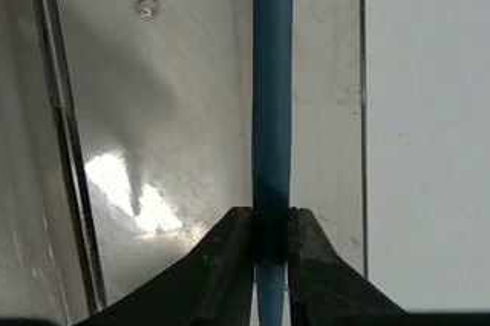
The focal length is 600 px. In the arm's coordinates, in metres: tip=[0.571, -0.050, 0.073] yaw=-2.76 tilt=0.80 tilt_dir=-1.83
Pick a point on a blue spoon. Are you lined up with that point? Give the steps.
Blue spoon: at (271, 8)
Where the gripper would land if lowered vertically: (176, 160)
Error right in the image ≈ -0.006 m, ignoring height (the point only appears right of the landing spot because of the viewpoint)
Error up in the image ≈ 0.051 m
Image right, in the arm's axes = (cos(yaw), sin(yaw)) = (cos(-2.76), sin(-2.76)) = (-0.928, -0.372)
Image up, in the arm's axes = (-sin(yaw), cos(yaw)) = (0.372, -0.928)
Move = error right · image right + error up · image up = -0.006 · (-0.928, -0.372) + 0.051 · (0.372, -0.928) = (0.025, -0.045) m
Goal = tip + move = (0.571, -0.050) + (0.025, -0.045) = (0.596, -0.095) m
Length of the move = √(0.025² + (-0.045)²) = 0.051 m
Lined up (within 0.02 m)? 0.051 ≥ 0.02, so no
